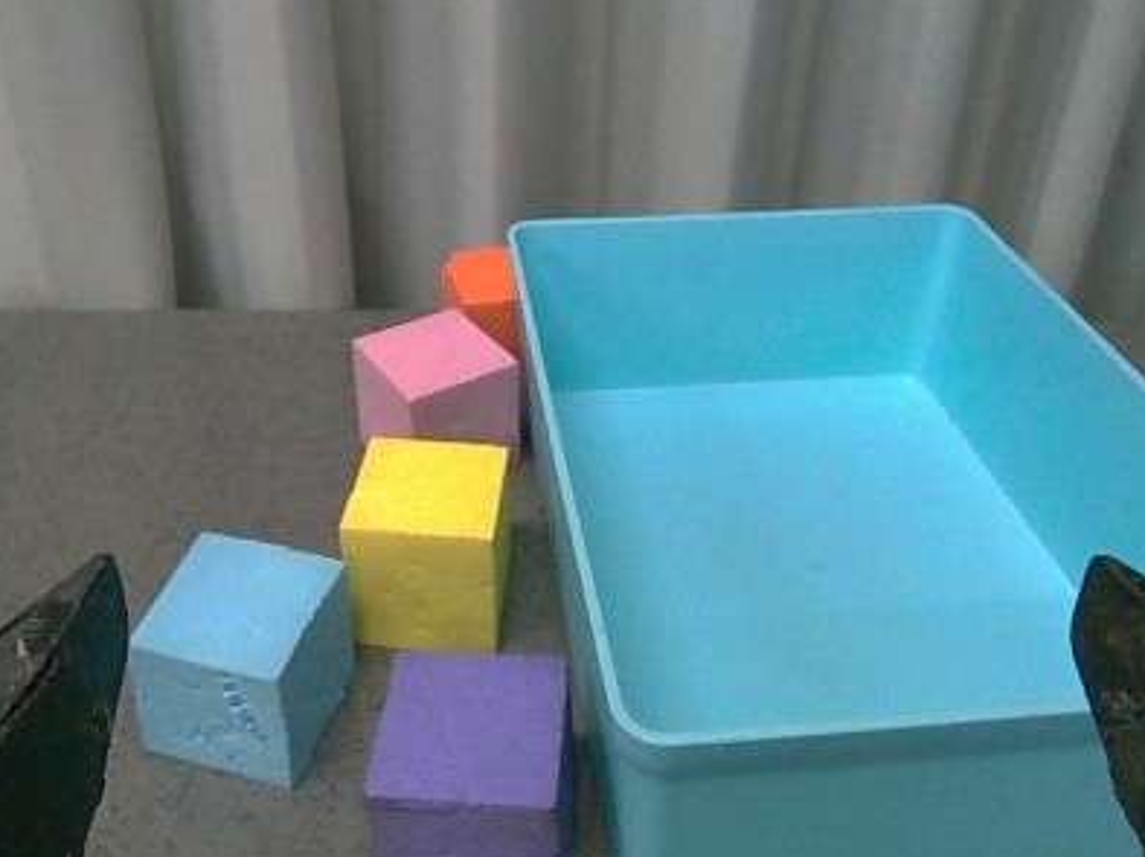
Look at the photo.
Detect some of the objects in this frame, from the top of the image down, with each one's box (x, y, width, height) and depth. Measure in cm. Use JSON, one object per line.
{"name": "orange cube", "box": [442, 247, 81, 116], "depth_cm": 62.1}
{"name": "pink cube", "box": [352, 311, 168, 148], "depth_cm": 53.4}
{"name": "yellow cube", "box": [340, 436, 171, 215], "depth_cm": 43.9}
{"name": "light blue cube", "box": [131, 532, 224, 255], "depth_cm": 39.2}

